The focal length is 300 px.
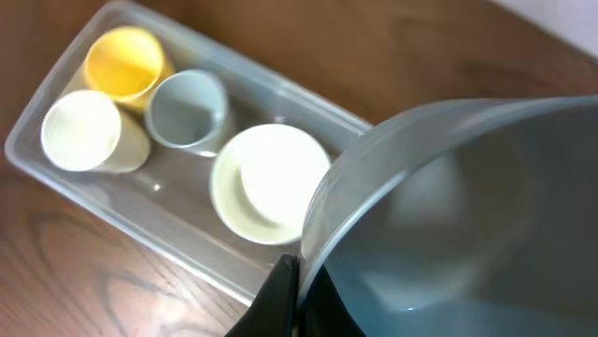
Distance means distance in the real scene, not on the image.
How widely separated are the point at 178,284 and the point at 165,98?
20.8 centimetres

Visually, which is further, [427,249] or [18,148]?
[18,148]

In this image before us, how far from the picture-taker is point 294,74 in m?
0.39

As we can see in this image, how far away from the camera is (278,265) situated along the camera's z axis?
8.6 cm

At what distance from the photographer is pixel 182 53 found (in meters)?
0.31

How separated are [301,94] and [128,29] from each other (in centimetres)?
18.8

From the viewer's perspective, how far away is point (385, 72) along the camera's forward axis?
38.5 cm

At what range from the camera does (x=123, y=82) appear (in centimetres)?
33.2

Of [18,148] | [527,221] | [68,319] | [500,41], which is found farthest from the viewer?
[500,41]

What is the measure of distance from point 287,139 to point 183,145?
4.00 inches

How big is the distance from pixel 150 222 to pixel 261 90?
20.5cm

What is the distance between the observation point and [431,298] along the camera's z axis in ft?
0.43

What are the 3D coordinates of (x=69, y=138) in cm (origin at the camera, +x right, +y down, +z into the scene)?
(-22.2, -2.8, 29.4)

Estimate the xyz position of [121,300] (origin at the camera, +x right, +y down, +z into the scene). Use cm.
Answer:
(-20.1, 15.3, 34.7)

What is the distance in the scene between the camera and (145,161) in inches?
14.66

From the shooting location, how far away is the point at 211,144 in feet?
1.01

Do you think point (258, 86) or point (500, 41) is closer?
point (258, 86)

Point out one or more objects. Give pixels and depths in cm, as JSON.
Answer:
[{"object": "grey bowl", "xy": [468, 215], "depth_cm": 12.6}, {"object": "container", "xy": [168, 202], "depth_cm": 36.4}]
